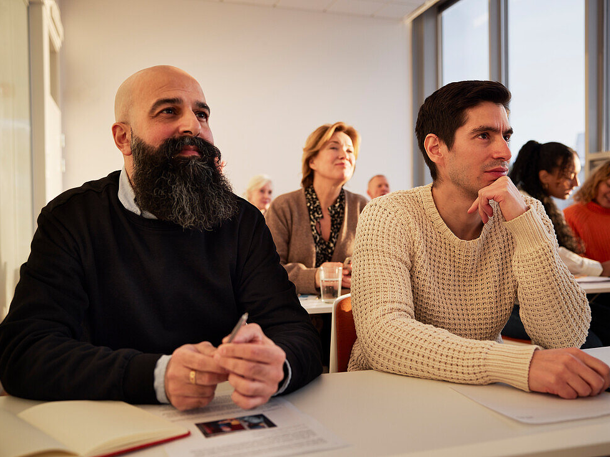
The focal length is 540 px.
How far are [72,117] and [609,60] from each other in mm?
5321

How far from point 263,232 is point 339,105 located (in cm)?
573

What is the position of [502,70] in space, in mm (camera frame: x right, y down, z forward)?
(2131, -1711, 5837)

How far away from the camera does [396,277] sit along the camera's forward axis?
1362mm

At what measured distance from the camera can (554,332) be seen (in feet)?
4.75

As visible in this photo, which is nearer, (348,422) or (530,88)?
(348,422)

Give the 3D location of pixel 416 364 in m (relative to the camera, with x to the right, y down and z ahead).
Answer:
(0.24, 0.29, 1.16)

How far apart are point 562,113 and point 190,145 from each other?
4518 millimetres

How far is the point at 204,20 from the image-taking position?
21.1 feet

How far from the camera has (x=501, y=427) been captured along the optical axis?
2.82 ft

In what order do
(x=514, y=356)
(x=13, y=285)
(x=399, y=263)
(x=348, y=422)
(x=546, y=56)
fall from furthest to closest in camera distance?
(x=546, y=56) > (x=13, y=285) > (x=399, y=263) > (x=514, y=356) > (x=348, y=422)

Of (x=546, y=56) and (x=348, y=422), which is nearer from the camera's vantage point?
(x=348, y=422)

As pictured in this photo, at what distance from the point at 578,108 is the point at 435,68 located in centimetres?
257

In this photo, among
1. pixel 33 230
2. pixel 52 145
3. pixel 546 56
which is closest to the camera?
pixel 33 230

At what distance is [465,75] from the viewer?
21.4ft

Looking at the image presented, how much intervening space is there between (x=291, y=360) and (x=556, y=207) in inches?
117

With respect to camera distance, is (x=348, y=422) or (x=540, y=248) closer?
(x=348, y=422)

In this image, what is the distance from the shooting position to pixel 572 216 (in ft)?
12.6

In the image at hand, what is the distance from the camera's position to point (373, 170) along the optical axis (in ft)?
23.3

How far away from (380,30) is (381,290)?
21.3 ft

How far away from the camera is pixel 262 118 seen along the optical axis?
664cm

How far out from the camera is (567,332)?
146 cm

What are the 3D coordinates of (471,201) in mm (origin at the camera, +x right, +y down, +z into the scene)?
(493, -80, 1599)
